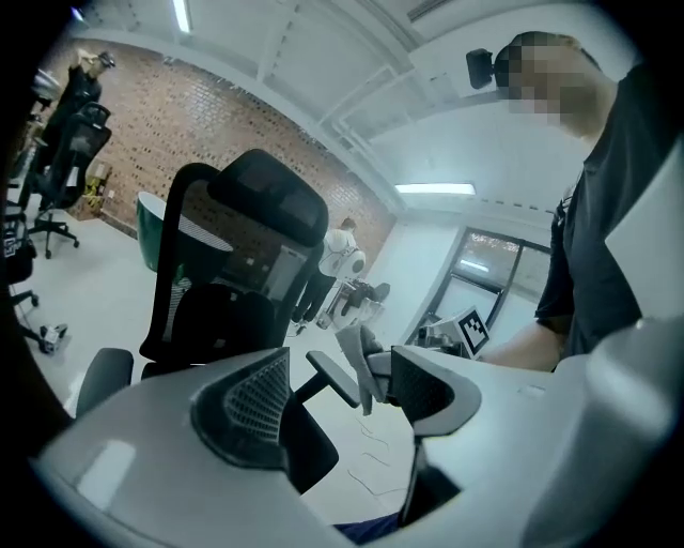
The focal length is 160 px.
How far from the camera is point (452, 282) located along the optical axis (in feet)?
8.12

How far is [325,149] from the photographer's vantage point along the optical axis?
2255 millimetres

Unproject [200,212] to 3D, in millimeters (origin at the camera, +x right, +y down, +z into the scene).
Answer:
(-1820, -758, 1600)

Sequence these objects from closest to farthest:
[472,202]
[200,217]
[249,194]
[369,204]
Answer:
[249,194] → [200,217] → [472,202] → [369,204]

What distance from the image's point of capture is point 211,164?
1529 mm

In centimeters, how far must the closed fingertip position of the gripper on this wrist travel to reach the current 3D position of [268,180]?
45.3

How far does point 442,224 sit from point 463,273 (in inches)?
37.98

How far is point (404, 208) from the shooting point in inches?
130.13

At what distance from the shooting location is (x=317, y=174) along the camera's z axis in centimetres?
234.1

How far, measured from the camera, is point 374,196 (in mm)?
3036

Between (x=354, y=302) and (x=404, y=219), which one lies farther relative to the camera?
(x=404, y=219)

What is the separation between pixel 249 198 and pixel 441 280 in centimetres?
293.6

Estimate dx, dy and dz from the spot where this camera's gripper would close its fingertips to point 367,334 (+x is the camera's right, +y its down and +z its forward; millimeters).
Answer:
(22, 25, 82)

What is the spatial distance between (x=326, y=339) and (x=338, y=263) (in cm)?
114.2

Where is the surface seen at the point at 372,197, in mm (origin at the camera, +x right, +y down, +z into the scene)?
(585, -1475, 3014)

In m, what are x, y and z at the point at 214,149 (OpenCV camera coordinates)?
(-1.688, -1.608, 1.474)

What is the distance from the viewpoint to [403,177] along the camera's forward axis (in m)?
2.56

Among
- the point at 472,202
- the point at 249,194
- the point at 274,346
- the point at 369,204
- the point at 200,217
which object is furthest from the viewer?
the point at 369,204

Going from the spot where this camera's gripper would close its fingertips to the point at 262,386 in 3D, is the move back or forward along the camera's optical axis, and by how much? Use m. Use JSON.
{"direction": "back", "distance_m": 0.049}

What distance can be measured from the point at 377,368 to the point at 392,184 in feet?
10.36

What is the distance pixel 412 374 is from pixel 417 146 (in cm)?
269.0

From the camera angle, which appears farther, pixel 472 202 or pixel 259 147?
pixel 472 202

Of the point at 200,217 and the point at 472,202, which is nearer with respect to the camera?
the point at 200,217

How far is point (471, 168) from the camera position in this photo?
5.298 ft

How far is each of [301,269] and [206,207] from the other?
2.06m

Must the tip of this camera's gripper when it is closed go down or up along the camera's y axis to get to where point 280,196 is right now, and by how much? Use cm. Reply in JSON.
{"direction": "up", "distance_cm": 27.0}

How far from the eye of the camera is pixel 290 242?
0.53 metres
